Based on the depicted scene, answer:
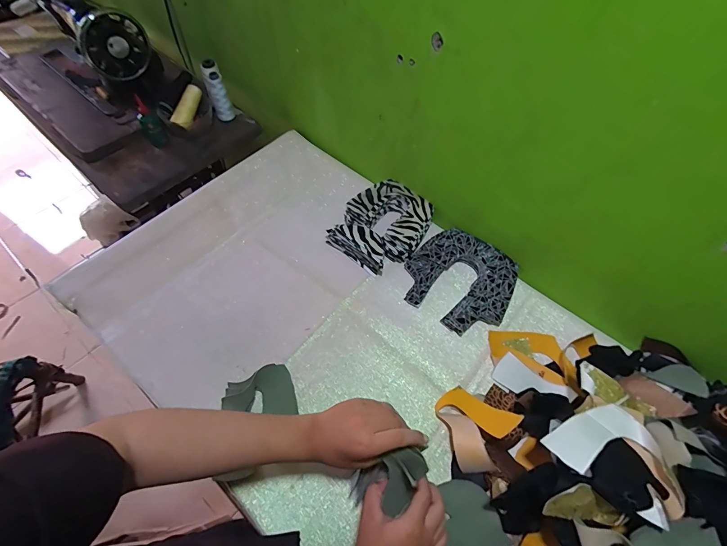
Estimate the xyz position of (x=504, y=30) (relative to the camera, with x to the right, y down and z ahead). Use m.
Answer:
(0.175, -0.301, 0.444)

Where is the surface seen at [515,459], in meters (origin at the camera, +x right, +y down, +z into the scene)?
(0.226, 0.277, 0.531)

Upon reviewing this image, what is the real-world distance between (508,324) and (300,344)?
383mm

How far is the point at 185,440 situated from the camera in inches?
13.25

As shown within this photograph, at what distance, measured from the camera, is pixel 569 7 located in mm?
405

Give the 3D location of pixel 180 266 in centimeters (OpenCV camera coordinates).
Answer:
(-35.9, -1.2, 70.2)

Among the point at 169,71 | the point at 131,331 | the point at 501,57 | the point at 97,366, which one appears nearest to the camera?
the point at 501,57

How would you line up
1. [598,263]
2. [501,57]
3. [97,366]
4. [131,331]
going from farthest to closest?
[97,366] > [131,331] > [598,263] > [501,57]

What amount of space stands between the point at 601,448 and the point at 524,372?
0.173 meters

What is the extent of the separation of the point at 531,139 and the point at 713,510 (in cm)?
48.7

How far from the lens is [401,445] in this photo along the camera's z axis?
384 mm

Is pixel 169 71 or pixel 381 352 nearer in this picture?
pixel 381 352

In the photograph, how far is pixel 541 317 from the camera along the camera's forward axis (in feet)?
2.192

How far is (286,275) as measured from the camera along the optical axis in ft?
2.317

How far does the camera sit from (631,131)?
0.435 metres

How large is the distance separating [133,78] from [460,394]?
1.022 meters

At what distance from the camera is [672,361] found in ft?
1.907

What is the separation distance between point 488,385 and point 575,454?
19.2cm

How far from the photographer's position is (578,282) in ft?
2.030

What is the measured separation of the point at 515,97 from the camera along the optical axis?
0.490 metres

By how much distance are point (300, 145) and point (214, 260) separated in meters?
0.369

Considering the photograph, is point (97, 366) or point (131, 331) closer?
point (131, 331)

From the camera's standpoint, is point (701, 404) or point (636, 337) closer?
point (701, 404)
